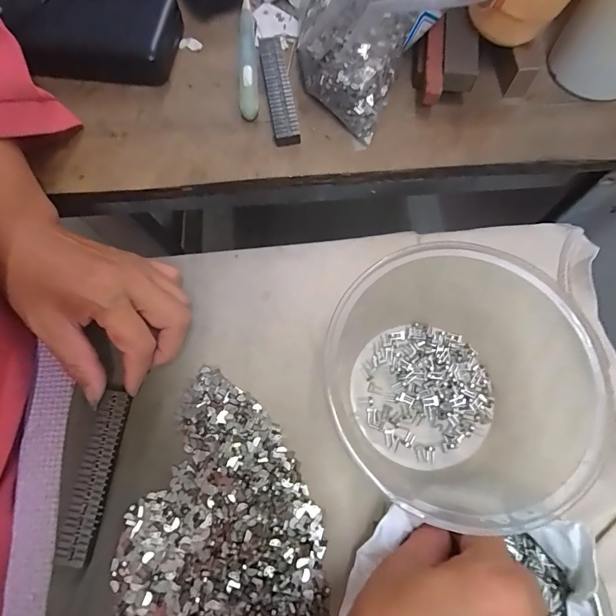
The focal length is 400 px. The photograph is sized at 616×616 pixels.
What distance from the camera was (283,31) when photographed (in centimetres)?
32.9

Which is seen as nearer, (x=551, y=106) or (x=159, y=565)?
(x=159, y=565)

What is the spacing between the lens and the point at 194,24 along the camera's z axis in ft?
1.113

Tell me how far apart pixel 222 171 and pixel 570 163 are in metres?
0.256

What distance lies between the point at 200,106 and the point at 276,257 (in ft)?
0.441

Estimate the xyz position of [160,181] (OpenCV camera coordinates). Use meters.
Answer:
(-0.109, -0.093, 0.293)

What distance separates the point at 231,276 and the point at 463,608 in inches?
9.16

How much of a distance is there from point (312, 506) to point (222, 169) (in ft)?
0.778

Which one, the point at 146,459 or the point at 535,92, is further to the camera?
the point at 535,92

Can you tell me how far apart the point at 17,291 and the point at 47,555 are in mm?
158

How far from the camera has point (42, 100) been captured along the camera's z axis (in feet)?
0.889

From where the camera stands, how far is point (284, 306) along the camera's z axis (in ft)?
0.940

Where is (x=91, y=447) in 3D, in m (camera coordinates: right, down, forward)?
(-0.135, 0.086, 0.246)

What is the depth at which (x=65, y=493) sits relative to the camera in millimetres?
240

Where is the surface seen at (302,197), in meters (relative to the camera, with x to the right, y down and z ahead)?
(-0.005, -0.098, 0.350)

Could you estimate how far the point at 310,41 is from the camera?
0.285 m

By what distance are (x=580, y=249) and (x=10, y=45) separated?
41.8 cm

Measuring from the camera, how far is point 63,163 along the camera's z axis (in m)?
0.295

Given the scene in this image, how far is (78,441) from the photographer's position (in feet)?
0.813

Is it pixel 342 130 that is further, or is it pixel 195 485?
pixel 342 130

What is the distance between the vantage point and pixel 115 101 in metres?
0.317
